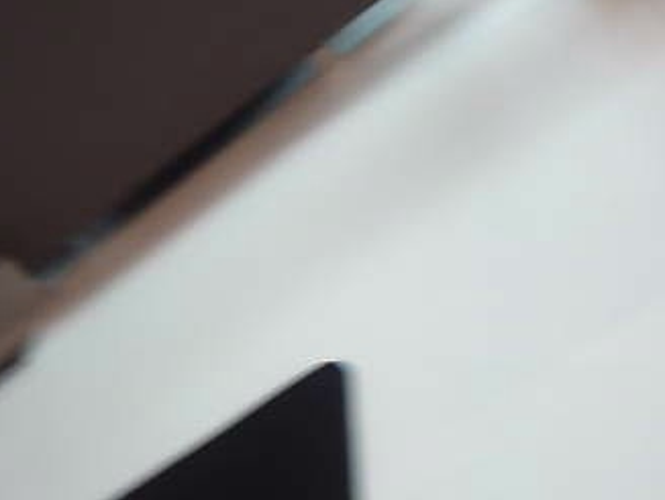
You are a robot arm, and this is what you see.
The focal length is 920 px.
Estimate the distance between the camera and the spot at (x=15, y=370).
A: 28.6 inches
B: 48.0 inches
Answer: A
does the spot at (x=408, y=66) sit further than 10 inches away from the lens
A: No
B: Yes
Answer: B
is the spot at (x=154, y=398) nearer to camera compared to the spot at (x=582, y=250)
A: No
B: Yes
Answer: A
distance from camera to the spot at (x=413, y=296)?
A: 35.9 inches
B: 77.1 inches
C: 16.7 inches
D: 7.8 inches
Answer: C
The spot at (x=54, y=50) further away than the spot at (x=445, y=376)?
A: Yes
B: No
Answer: A
In three-dimensional space, how far apart are the spot at (x=445, y=376) and the spot at (x=408, y=66)?
A: 8.6 inches
B: 13.5 inches
C: 5.5 inches
D: 3.5 inches
Answer: B
